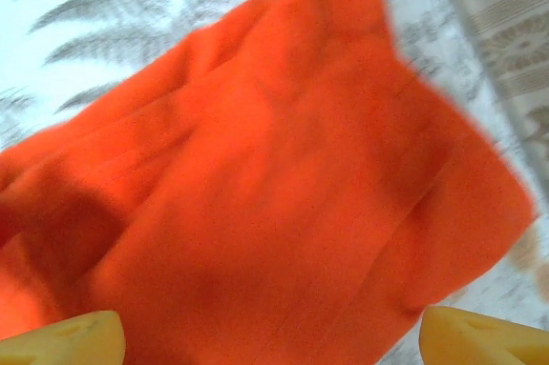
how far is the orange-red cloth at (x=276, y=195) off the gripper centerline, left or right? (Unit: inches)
Right by 0.1 inches
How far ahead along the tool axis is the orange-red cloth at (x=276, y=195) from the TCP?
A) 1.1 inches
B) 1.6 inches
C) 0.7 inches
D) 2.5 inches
D
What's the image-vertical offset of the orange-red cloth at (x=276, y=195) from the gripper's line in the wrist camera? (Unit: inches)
Up by 0.2 inches
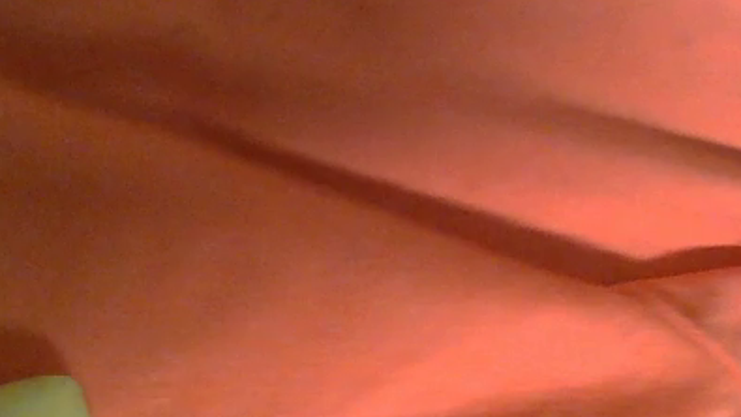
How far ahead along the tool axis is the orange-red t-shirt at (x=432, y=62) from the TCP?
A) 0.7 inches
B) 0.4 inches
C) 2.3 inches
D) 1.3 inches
C
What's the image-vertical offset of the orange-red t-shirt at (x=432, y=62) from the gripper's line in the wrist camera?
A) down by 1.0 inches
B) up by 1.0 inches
B
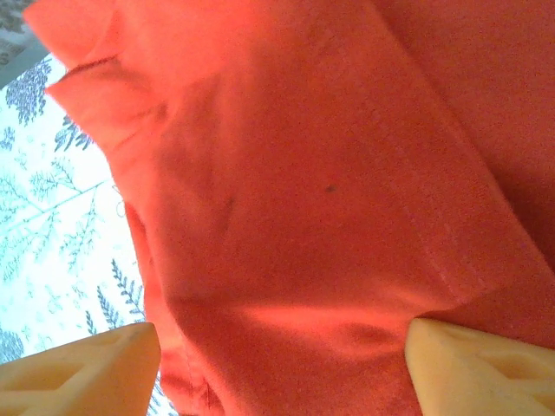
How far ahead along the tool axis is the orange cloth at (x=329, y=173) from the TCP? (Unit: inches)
1.0 inches
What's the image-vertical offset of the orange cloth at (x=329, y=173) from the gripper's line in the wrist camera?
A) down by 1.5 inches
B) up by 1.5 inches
B
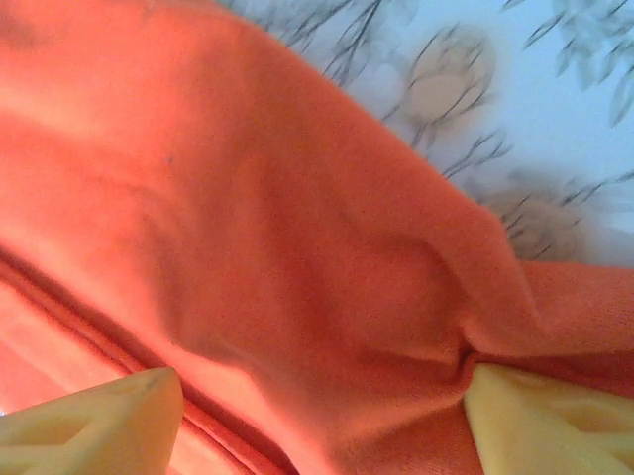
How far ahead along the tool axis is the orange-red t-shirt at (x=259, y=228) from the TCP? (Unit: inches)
0.7 inches
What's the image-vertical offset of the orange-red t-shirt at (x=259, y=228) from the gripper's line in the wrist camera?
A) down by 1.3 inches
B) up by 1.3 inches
B
